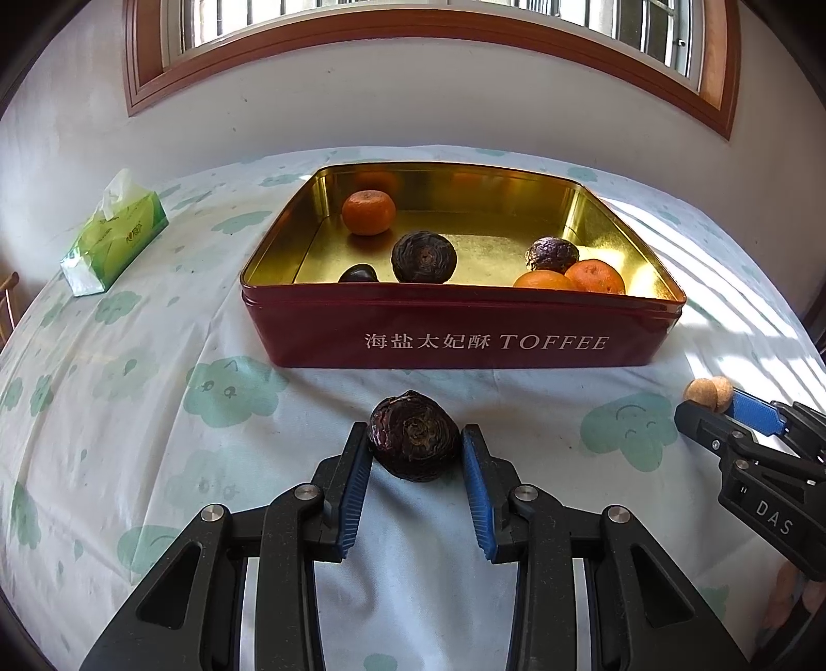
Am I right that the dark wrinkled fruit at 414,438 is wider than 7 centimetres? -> no
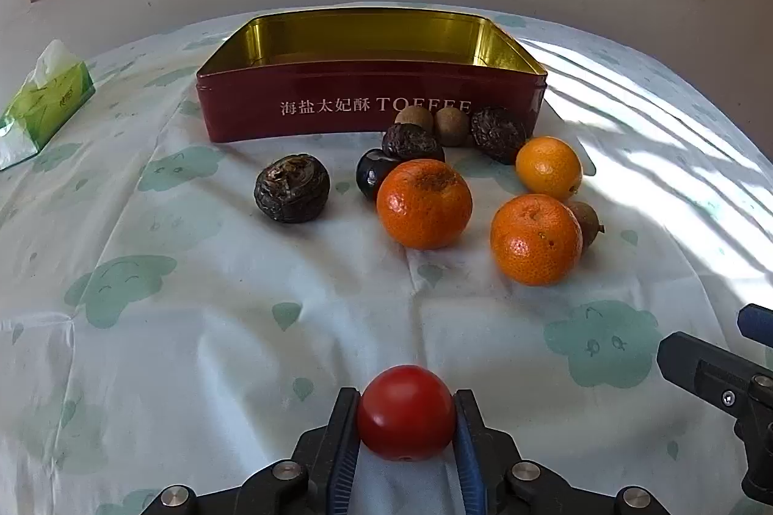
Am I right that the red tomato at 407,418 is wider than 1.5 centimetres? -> yes
